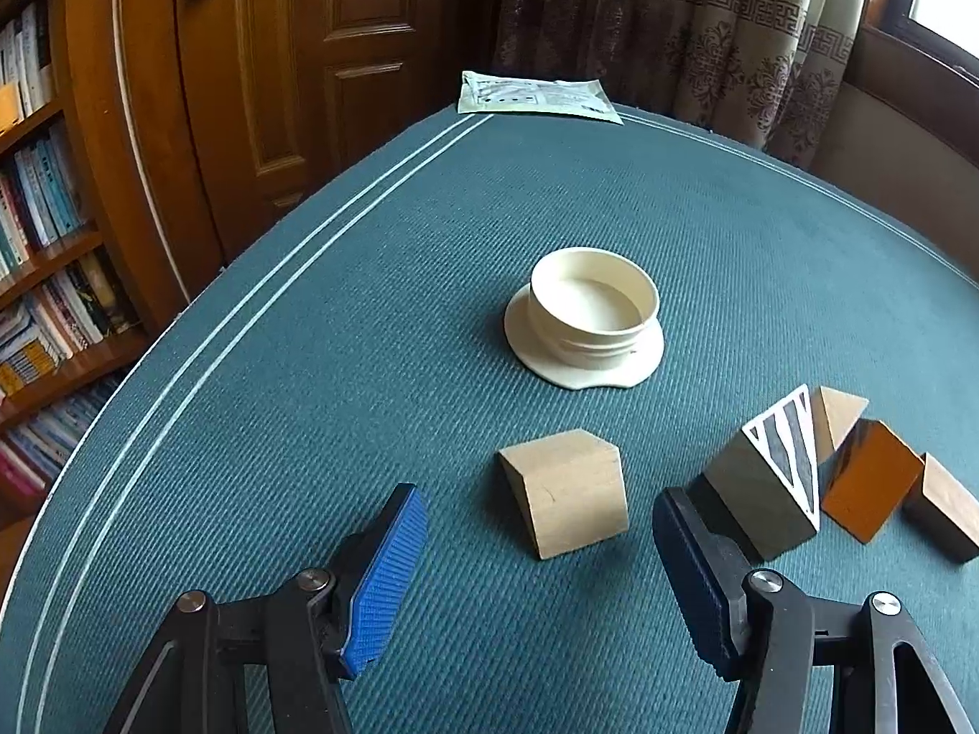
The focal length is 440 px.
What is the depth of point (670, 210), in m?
0.253
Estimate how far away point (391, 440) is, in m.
0.138
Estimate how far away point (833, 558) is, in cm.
12.6
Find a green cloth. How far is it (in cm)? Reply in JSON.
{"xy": [529, 688], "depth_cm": 9.7}
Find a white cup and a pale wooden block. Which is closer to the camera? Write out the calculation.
White cup: pixel (593, 302), depth ≈ 16.6 cm
Pale wooden block: pixel (565, 477), depth ≈ 11.9 cm
Depths: 11.9 < 16.6
Closer: pale wooden block
